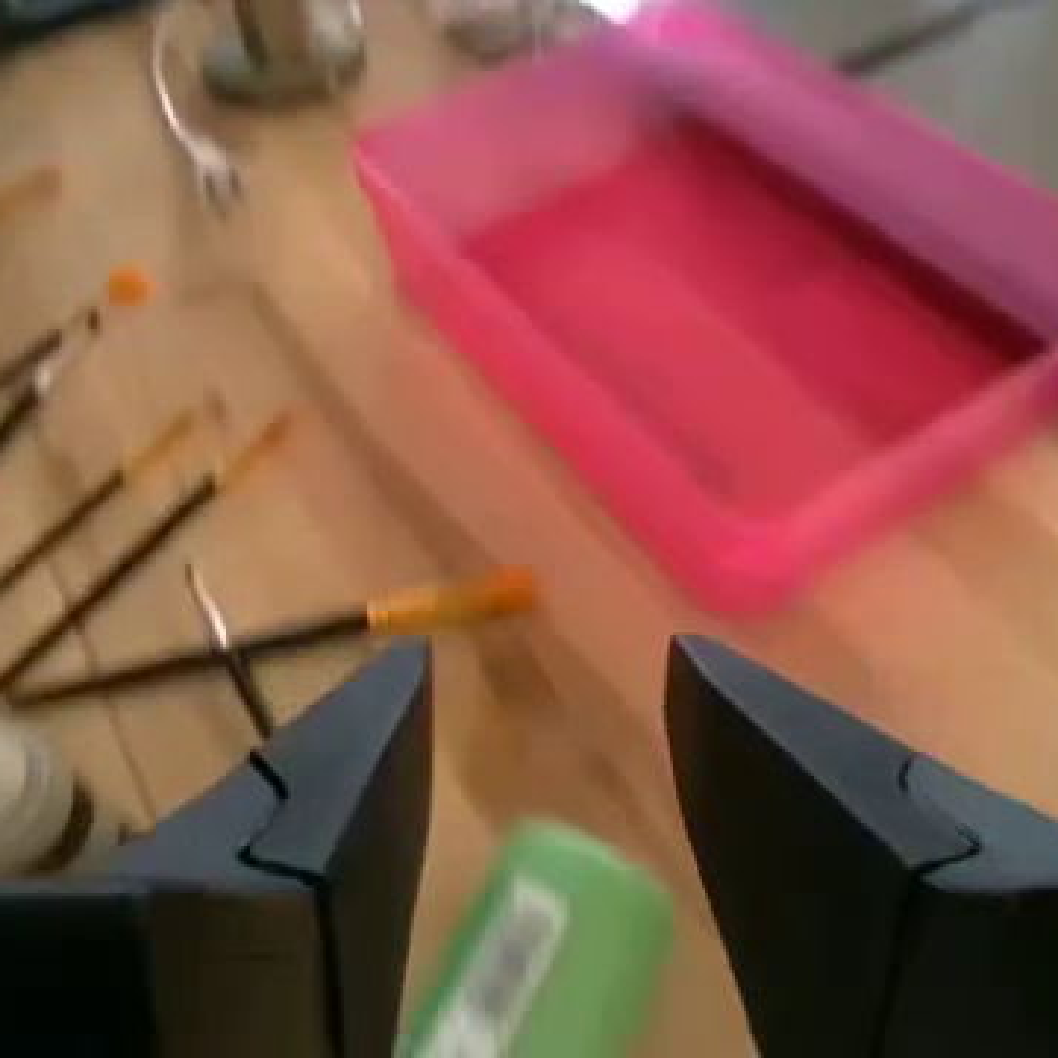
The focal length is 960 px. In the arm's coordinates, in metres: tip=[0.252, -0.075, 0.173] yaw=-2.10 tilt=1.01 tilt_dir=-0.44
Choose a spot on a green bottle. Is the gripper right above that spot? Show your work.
Green bottle: at (559, 944)
Spot straight below the gripper: (606, 962)
Offset right in the picture ~ -0.010 m
Offset up in the picture ~ 0.003 m
Picture right, in the arm's axes = (cos(yaw), sin(yaw)) = (cos(-2.10), sin(-2.10)) = (-0.505, -0.863)
Picture up, in the arm's axes = (-sin(yaw), cos(yaw)) = (0.863, -0.505)
Move = offset right * picture right + offset up * picture up = -0.010 * (-0.505, -0.863) + 0.003 * (0.863, -0.505) = (0.008, 0.007) m
New position = tip + move = (0.252, -0.075) + (0.008, 0.007) = (0.260, -0.068) m
Length of the move = sqrt(0.008**2 + 0.007**2) = 0.011 m
Lined up (within 0.02 m)? 0.011 < 0.02, so yes
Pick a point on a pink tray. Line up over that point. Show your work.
Pink tray: at (774, 304)
Spot straight below the gripper: (606, 962)
Offset right in the picture ~ 0.090 m
Offset up in the picture ~ 0.267 m
Picture right, in the arm's axes = (cos(yaw), sin(yaw)) = (cos(-2.10), sin(-2.10)) = (-0.505, -0.863)
Picture up, in the arm's axes = (-sin(yaw), cos(yaw)) = (0.863, -0.505)
Move = offset right * picture right + offset up * picture up = 0.090 * (-0.505, -0.863) + 0.267 * (0.863, -0.505) = (0.185, -0.213) m
New position = tip + move = (0.252, -0.075) + (0.185, -0.213) = (0.437, -0.288) m
Length of the move = sqrt(0.185**2 + (-0.213)**2) = 0.282 m
Lined up before the move (within 0.02 m)? 0.282 >= 0.02, so no
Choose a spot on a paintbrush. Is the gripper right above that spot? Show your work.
Paintbrush: at (430, 606)
Spot straight below the gripper: (606, 962)
Offset right in the picture ~ -0.051 m
Offset up in the picture ~ 0.122 m
Picture right, in the arm's axes = (cos(yaw), sin(yaw)) = (cos(-2.10), sin(-2.10)) = (-0.505, -0.863)
Picture up, in the arm's axes = (-sin(yaw), cos(yaw)) = (0.863, -0.505)
Move = offset right * picture right + offset up * picture up = -0.051 * (-0.505, -0.863) + 0.122 * (0.863, -0.505) = (0.131, -0.018) m
New position = tip + move = (0.252, -0.075) + (0.131, -0.018) = (0.383, -0.093) m
Length of the move = sqrt(0.131**2 + (-0.018)**2) = 0.132 m
Lined up (within 0.02 m)? 0.132 >= 0.02, so no
